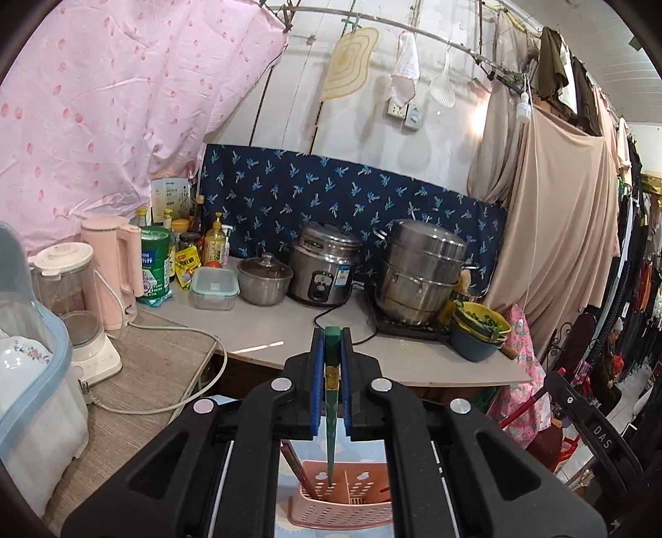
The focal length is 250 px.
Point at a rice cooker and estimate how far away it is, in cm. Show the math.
Location: (325, 269)
Opposite edges: (289, 257), (353, 272)
Size in pixels = sqrt((353 - 289)^2 + (272 - 257)^2) = 66 px
True size ≈ 22.8 cm
Depth = focal length * true size / size in pixels = 250 * 22.8 / 66 = 86.4 cm
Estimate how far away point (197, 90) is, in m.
0.638
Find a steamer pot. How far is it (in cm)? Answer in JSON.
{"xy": [421, 269], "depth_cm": 74.9}
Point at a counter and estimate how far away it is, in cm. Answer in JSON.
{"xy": [265, 331], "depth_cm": 67.9}
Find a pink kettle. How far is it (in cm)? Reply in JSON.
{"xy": [113, 269], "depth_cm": 39.1}
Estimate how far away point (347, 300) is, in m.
1.003
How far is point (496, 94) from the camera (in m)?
0.877
